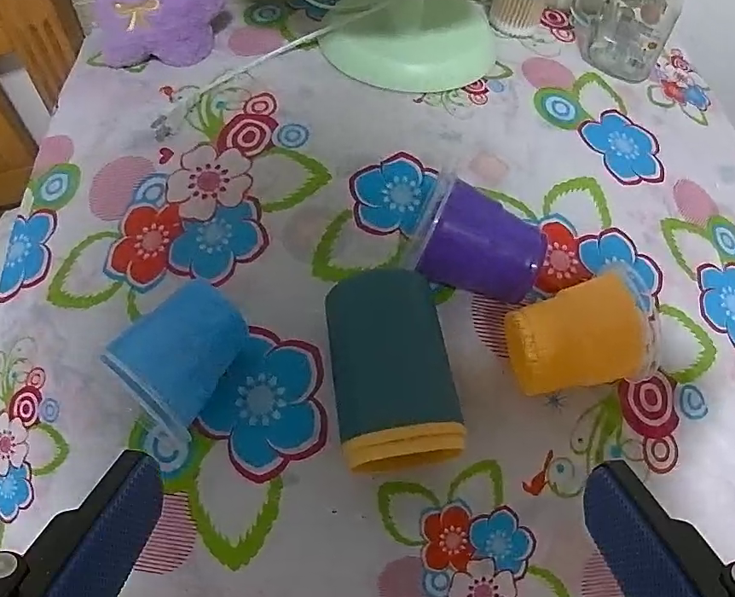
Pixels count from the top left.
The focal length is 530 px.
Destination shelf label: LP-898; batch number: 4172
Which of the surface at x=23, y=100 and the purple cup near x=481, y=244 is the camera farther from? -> the surface at x=23, y=100
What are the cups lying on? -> A flower-patterned tablecloth
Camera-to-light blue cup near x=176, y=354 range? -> 10.5 in
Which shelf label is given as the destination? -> The destination shelf label is LP-898.
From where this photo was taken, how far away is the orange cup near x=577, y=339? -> 11.0 in
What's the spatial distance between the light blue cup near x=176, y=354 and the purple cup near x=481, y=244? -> 7.3 in
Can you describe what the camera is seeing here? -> Several small containers lie on their sides on a table covered with a bright floral cloth. Behind them are a pale green rounded base, a fluffy toy-like item and a clear glass or plastic container. Two dark gripper fingers reach in from the bottom corners.
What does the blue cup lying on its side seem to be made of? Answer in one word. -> Plastic
